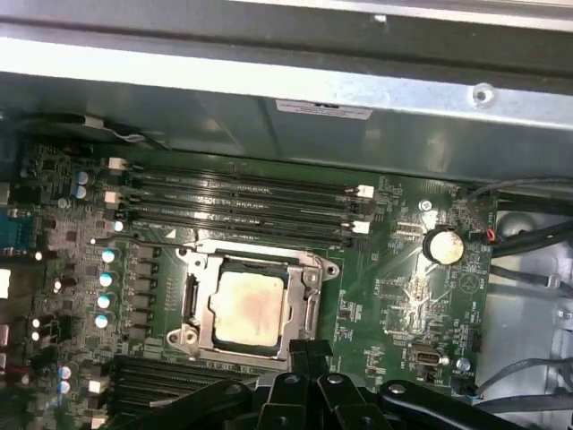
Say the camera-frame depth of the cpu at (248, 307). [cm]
21.8 cm
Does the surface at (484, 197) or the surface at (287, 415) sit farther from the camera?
the surface at (484, 197)
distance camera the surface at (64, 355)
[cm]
23.3 cm
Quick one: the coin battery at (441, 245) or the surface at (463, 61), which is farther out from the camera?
the coin battery at (441, 245)
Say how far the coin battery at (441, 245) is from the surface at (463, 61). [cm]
16.3 cm
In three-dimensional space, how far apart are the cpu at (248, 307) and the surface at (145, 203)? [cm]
9.3 cm
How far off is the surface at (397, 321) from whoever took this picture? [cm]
22.2 cm
